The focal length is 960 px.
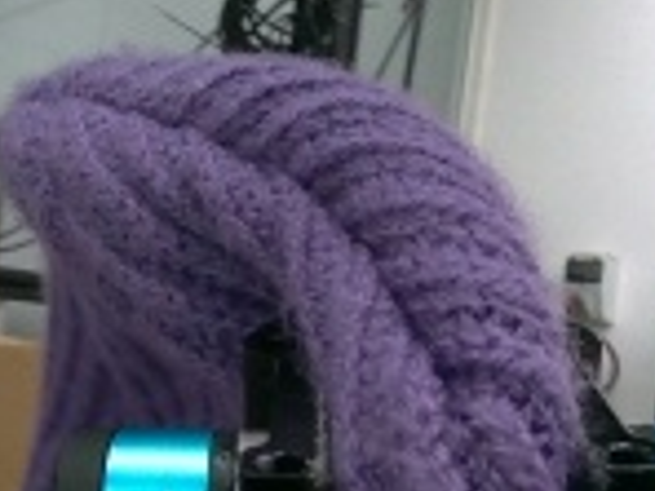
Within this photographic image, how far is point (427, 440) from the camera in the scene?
83mm

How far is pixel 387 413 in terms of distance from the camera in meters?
0.086

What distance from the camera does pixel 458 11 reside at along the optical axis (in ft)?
13.415

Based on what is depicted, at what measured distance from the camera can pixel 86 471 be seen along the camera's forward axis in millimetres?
87

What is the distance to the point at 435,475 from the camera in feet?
0.269

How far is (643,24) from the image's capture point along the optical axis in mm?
3686

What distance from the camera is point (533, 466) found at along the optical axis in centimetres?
8.3

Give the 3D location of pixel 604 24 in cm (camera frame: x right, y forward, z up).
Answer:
(105.4, 379.6, 83.1)

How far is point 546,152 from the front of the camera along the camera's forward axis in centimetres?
386.8

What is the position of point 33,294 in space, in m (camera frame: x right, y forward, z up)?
(-0.378, 1.230, -0.064)

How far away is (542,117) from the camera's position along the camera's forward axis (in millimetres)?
3912
